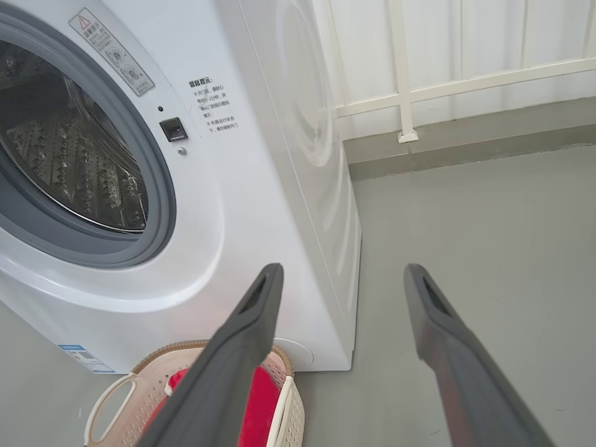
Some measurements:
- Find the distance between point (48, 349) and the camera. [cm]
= 93.6
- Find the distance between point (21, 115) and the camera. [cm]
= 66.6
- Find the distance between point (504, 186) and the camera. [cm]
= 91.9
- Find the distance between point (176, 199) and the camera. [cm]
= 41.5
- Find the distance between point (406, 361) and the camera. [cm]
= 55.1
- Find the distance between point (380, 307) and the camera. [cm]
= 67.8
